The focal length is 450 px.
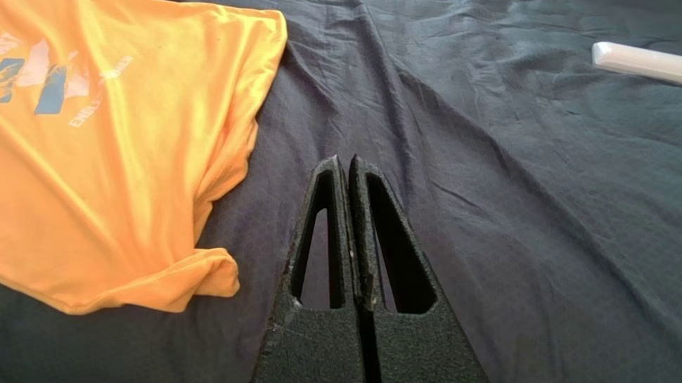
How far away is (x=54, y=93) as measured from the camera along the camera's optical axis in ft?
1.33

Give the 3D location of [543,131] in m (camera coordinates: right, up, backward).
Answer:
(0.185, 0.056, -0.431)

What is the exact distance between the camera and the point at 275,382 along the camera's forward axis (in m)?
0.07

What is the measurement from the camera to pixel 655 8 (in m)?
0.70

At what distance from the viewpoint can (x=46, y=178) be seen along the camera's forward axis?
13.10 inches

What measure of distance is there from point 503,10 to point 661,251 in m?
0.46

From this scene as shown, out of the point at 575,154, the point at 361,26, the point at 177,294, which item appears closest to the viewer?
the point at 177,294

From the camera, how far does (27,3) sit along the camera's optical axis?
50.4 centimetres

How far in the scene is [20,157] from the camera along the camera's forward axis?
349 mm

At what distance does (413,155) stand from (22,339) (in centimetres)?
33.0

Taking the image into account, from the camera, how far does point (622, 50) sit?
0.56 meters

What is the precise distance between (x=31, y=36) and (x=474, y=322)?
0.53 meters

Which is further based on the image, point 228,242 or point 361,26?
point 361,26

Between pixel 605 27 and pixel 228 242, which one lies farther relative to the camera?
pixel 605 27

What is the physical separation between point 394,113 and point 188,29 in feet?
0.89

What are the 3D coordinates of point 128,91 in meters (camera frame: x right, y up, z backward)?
(-0.206, 0.097, -0.421)

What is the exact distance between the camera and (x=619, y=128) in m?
0.45

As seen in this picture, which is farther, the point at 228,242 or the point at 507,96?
the point at 507,96

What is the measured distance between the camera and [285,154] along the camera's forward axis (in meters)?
0.39

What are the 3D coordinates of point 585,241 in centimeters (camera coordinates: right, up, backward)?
(17.7, -3.6, -34.2)

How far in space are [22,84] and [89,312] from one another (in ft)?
0.84

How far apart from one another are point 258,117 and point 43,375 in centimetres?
27.0

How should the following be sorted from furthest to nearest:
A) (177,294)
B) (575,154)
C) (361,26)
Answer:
(361,26) → (575,154) → (177,294)
